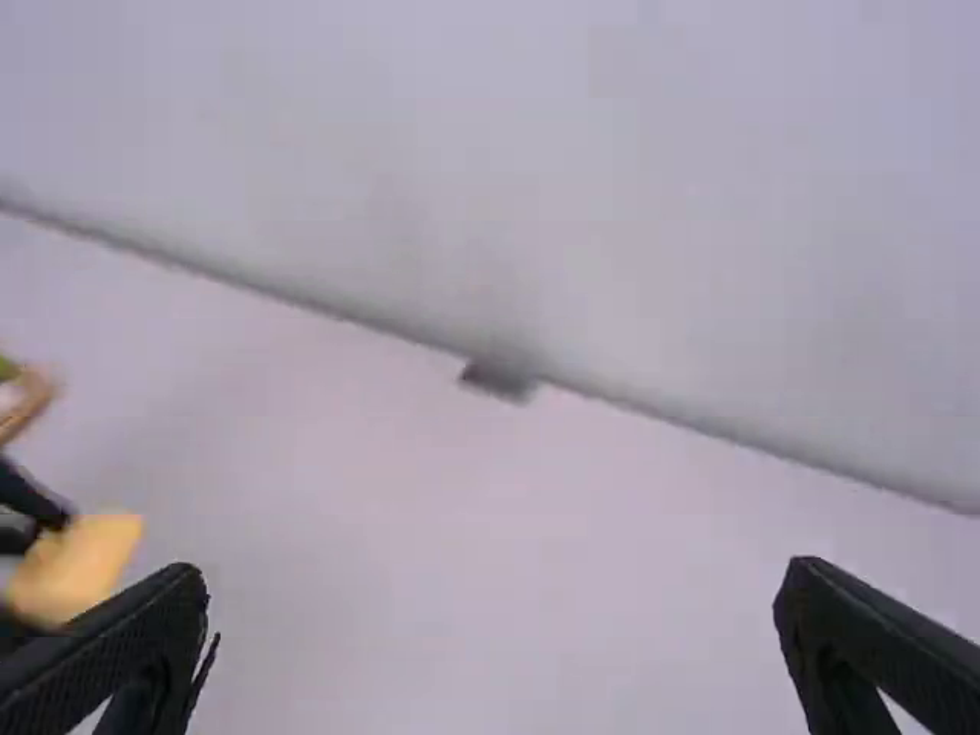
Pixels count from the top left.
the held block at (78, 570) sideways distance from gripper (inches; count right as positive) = -5
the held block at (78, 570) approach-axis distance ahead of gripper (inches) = 3
